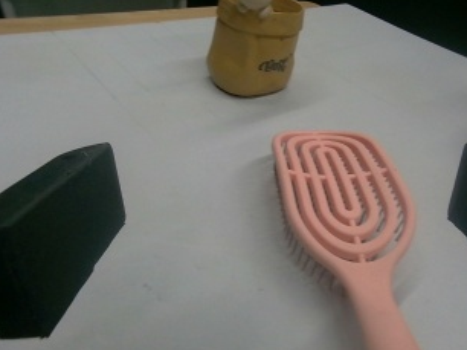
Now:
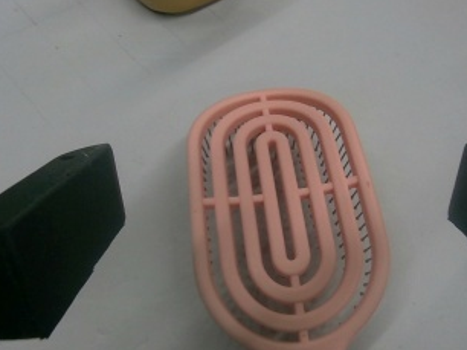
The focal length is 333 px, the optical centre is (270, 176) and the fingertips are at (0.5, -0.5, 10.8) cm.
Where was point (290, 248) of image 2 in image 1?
[346, 207]
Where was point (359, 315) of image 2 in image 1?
[396, 251]
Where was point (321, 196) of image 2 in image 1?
[364, 179]
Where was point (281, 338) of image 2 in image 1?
[347, 258]
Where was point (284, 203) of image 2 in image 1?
[340, 181]
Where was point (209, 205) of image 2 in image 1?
[293, 174]
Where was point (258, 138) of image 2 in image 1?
[317, 149]
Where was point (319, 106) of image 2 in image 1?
[354, 138]
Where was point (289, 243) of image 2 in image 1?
[345, 205]
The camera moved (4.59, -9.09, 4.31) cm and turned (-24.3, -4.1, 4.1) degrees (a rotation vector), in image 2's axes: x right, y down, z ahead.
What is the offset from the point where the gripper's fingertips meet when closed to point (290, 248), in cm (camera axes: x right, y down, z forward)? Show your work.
In image 1: (346, 207)
Lens distortion: small
Corrected for the turn = (346, 207) rotated by (24.3, 4.1, -4.1) degrees = (374, 54)
Parallax in y = 54 - 248 = -194 px
Pixels from centre = 54 - 176 = -122 px
Depth = (focal length · move down - pixels from centre · move ahead) / parallax = (333 · (-9.09) - (-122) · 4.31) / (-194) = (-3026.97 - (-525.82)) / (-194) = -2501.15 / (-194) = 12.9 cm
Right of the camera = (x - centre x) · depth / focal length = (290 - 270) · 12.9 / 333 = 0.8 cm
Down from the camera = (y - centre y) · depth / focal length = (248 - 176) · 12.9 / 333 = 2.8 cm
Offset = (right, down, depth) - fingertips = (0.8, 2.8, 12.9) - (0.5, -0.5, 10.8) = (0.3, 3.3, 2.1) cm
Between the fingers? no
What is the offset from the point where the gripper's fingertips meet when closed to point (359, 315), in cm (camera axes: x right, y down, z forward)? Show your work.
In image 1: (396, 251)
Lens distortion: small
Corrected for the turn = (396, 251) rotated by (24.3, 4.1, -4.1) degrees = (425, 97)
Parallax in y = 97 - 315 = -218 px
Pixels from centre = 97 - 176 = -79 px
Depth = (focal length · move down - pixels from centre · move ahead) / parallax = (333 · (-9.09) - (-79) · 4.31) / (-218) = (-3026.97 - (-340.49)) / (-218) = -2686.48 / (-218) = 12.3 cm
Right of the camera = (x - centre x) · depth / focal length = (359 - 270) · 12.3 / 333 = 3.3 cm
Down from the camera = (y - centre y) · depth / focal length = (315 - 176) · 12.3 / 333 = 5.1 cm
Offset = (right, down, depth) - fingertips = (3.3, 5.1, 12.3) - (0.5, -0.5, 10.8) = (2.8, 5.6, 1.5) cm
Between the fingers? no
